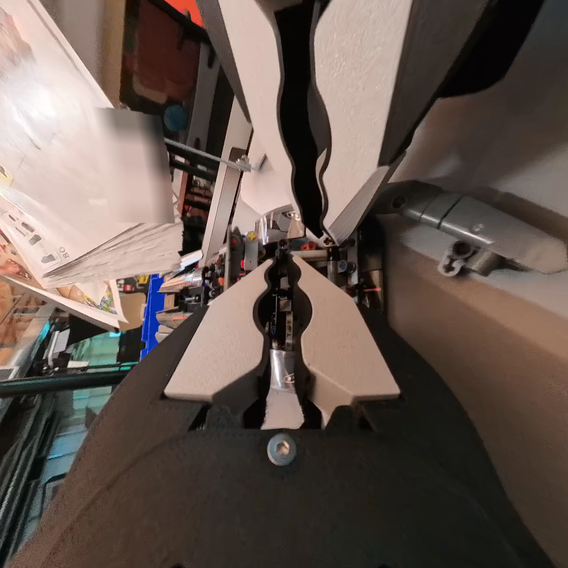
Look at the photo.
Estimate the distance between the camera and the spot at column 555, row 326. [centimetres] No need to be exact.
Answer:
about 8 cm
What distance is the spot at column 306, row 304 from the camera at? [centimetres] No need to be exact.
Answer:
about 10 cm
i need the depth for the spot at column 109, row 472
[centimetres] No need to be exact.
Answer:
about 5 cm
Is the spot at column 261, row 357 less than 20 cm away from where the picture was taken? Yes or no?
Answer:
yes
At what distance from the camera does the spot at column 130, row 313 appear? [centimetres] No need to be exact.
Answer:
about 185 cm
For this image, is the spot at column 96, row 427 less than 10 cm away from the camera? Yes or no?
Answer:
yes
